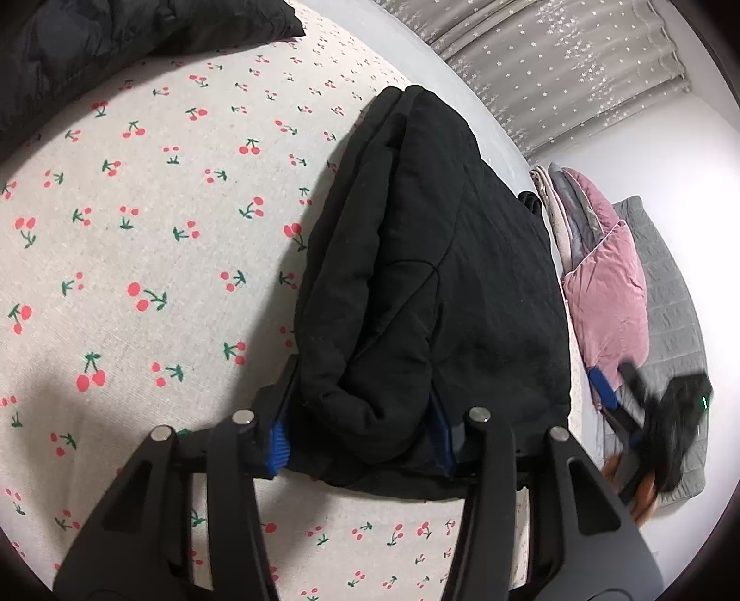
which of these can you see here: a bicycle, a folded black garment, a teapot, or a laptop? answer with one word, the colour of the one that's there black
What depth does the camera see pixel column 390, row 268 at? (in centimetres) About 11.6 cm
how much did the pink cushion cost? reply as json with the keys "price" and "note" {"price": null, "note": "can't tell the price from a photo"}
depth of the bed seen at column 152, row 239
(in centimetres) About 10.7 cm
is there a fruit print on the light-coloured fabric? yes, little cherries
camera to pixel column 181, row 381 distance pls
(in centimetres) About 10.2 cm
